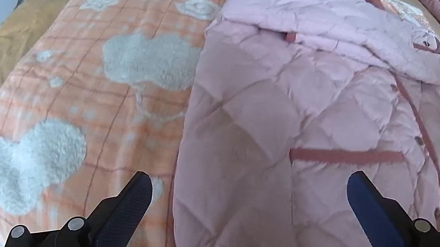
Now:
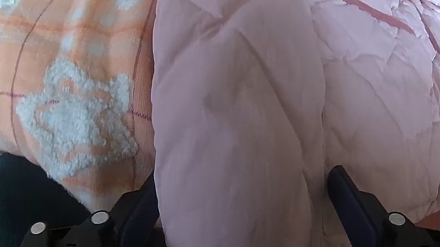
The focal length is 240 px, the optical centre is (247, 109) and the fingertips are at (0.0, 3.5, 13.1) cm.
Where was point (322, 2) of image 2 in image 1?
[303, 171]
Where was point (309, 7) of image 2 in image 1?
[291, 180]
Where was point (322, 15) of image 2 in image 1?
[301, 186]
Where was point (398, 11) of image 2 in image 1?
[387, 129]
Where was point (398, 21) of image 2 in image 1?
[382, 152]
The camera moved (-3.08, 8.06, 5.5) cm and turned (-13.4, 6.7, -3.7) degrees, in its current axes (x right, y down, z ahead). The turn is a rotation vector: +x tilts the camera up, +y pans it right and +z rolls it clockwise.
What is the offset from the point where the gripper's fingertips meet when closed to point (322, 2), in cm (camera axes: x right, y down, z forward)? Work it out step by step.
Same point in image 1: (303, 171)
Lens distortion: too large to triangulate
Depth by eye ≈ 14.4 cm
Right of the camera ≈ 5.0 cm
Down from the camera ≈ -7.2 cm
Offset = (right, down, depth) − fingertips = (5.0, -7.2, 14.4) − (0.0, 3.5, 13.1) = (5.0, -10.7, 1.3) cm
Would closing now pinch that exact spot? no
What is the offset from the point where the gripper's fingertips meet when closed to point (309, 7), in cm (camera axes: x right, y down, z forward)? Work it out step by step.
Same point in image 1: (291, 180)
Lens distortion: too large to triangulate
Depth by eye ≈ 13.6 cm
Right of the camera ≈ 3.9 cm
Down from the camera ≈ -6.4 cm
Offset = (right, down, depth) − fingertips = (3.9, -6.4, 13.6) − (0.0, 3.5, 13.1) = (3.9, -9.9, 0.5) cm
Would closing now pinch that exact spot? no
